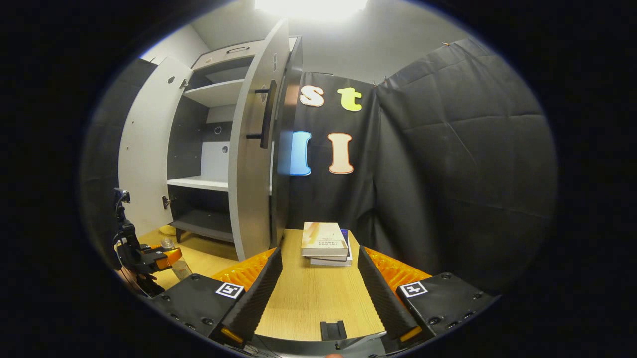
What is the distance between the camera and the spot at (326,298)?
358 millimeters from the camera.
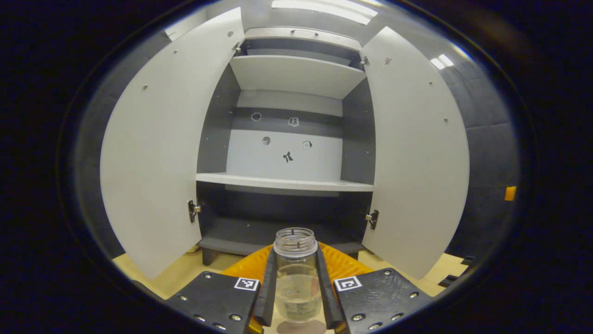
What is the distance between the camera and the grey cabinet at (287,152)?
640 millimeters from the camera.
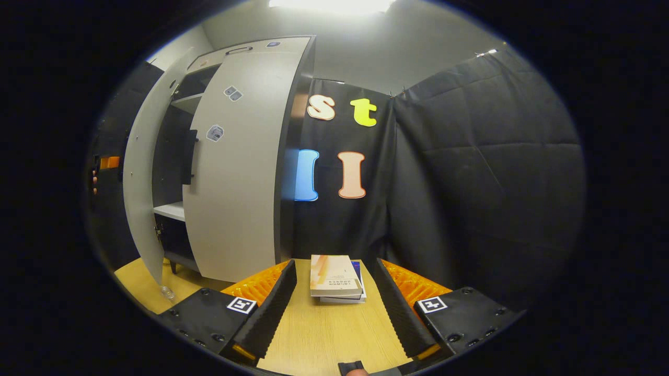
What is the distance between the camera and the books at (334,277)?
534 millimeters from the camera.
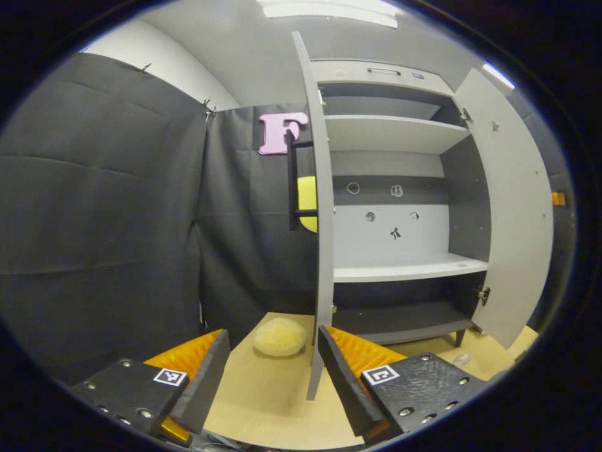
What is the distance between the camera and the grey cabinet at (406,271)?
468 millimeters from the camera.
